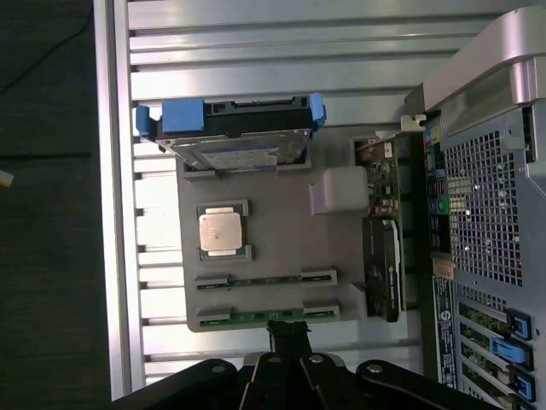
Is the spot at pixel [454, 116] or the spot at pixel [130, 108] the nearer one?
[A] the spot at pixel [130, 108] [B] the spot at pixel [454, 116]
[B]
Guess how far the spot at pixel [41, 253] is from the lens.
[A] 1.214 m [B] 2.142 m
[A]
The spot at pixel [366, 67] — depth?
[A] 0.118 m [B] 0.066 m [C] 0.210 m [D] 0.374 m
[D]
Estimate the real-world distance between the spot at pixel [130, 108] and the spot at pixel [219, 92].
[A] 0.101 m [B] 0.158 m [C] 0.248 m
[A]
